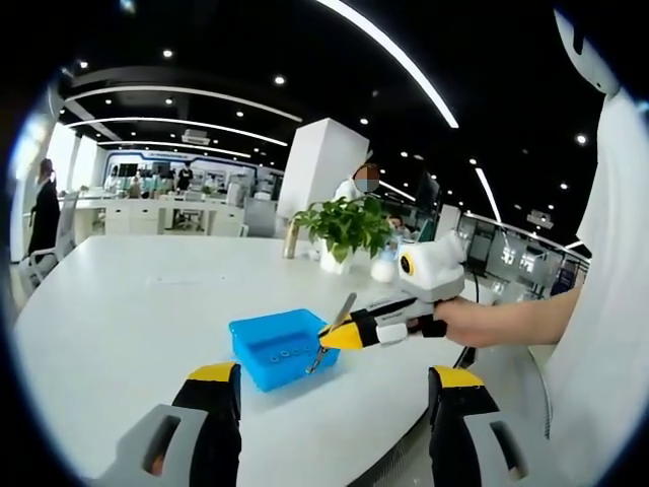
the blue container at (283, 346) depth value: 36.9 centimeters.
direct distance the blue container at (283, 346)–the tweezers at (335, 325): 17.0 centimeters.
range to the tweezers at (335, 325): 25.4 centimeters.
nearer of the spot at pixel (388, 273) and the spot at pixel (458, 319): The spot at pixel (458, 319).
